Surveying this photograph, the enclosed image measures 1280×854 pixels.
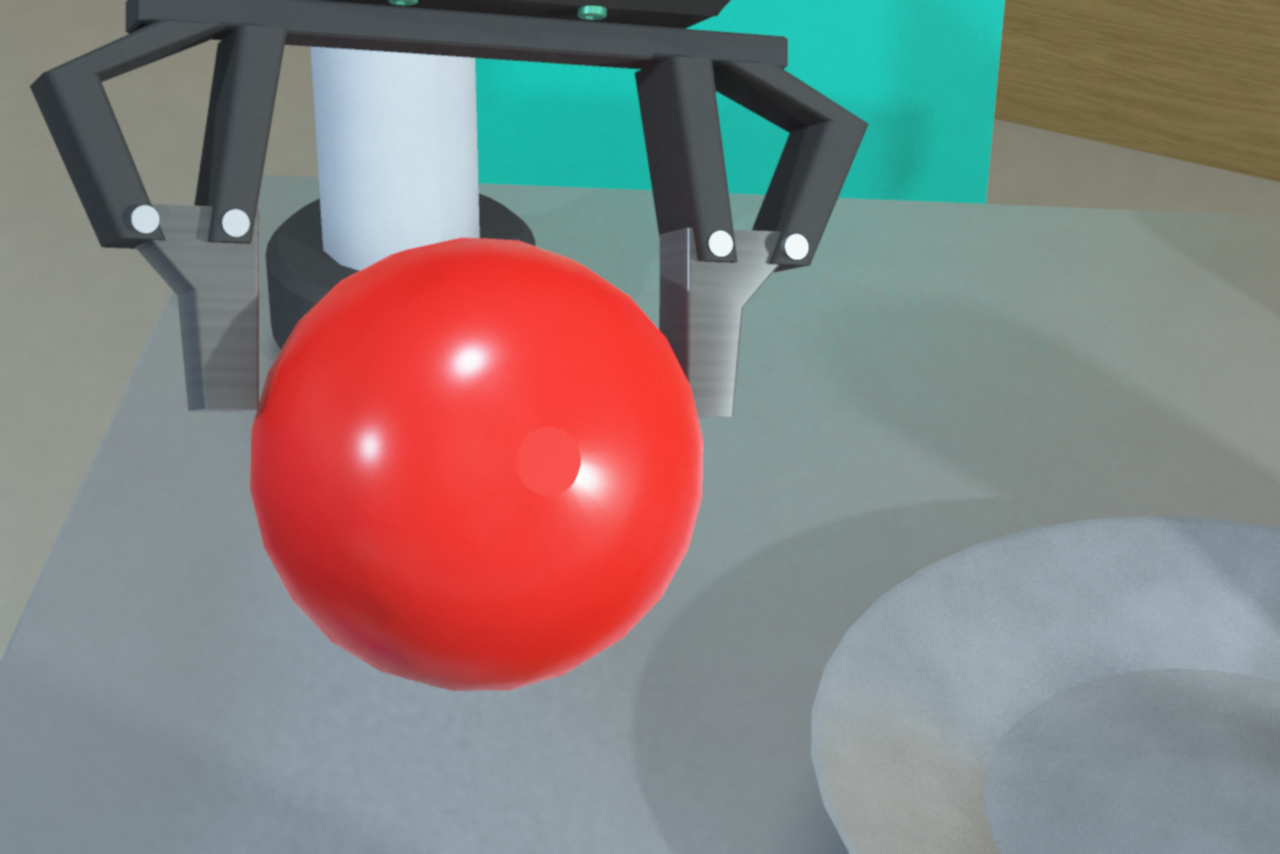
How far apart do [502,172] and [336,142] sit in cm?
131.7

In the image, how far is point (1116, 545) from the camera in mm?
729

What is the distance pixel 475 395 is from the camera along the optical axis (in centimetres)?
40.7

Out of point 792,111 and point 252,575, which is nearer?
point 792,111

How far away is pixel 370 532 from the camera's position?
0.41 metres

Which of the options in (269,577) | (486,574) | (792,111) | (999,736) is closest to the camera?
(486,574)

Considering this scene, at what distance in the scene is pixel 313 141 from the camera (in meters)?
3.11

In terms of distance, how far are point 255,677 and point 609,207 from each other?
0.30m

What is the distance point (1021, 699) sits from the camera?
693 millimetres

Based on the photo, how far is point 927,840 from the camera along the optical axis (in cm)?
63.4

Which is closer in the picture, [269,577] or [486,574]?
[486,574]

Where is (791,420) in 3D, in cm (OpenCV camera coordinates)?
(4.9, -0.2, 82.3)

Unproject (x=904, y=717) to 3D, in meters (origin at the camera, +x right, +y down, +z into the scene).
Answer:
(0.070, 0.077, 0.673)

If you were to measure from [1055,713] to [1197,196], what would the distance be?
94.97 inches

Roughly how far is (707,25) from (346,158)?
125.9 cm

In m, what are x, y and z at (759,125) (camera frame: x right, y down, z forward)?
(0.098, -0.246, 2.083)

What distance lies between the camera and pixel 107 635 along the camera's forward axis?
72.2cm

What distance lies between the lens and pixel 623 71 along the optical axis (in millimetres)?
2066

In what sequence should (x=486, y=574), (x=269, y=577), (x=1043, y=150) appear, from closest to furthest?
(x=486, y=574) < (x=269, y=577) < (x=1043, y=150)

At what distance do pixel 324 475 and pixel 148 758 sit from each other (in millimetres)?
289

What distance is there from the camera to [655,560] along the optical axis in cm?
42.6

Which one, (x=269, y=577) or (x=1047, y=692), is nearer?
(x=1047, y=692)

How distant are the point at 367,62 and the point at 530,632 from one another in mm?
406
